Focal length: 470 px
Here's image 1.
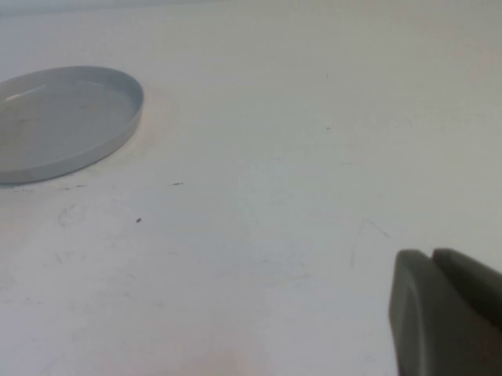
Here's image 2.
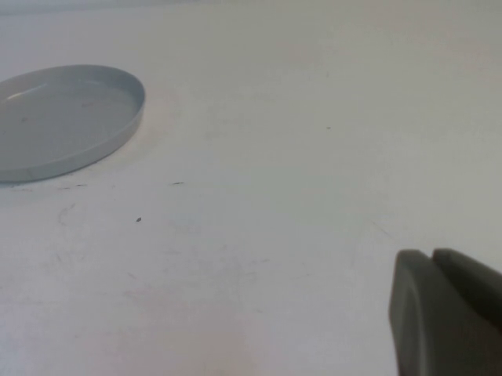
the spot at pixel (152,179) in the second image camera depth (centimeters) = 39.1
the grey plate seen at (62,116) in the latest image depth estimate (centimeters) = 47.5
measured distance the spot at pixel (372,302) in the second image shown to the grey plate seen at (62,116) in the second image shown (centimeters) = 35.1
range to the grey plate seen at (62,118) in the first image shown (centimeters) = 47.3
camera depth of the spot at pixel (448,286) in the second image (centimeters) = 9.5
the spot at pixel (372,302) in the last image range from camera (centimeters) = 28.5
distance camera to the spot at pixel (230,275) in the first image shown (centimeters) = 30.7
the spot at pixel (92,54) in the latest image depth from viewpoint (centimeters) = 59.9
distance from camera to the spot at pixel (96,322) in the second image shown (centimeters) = 28.5
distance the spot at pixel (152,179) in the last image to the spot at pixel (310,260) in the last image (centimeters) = 15.4
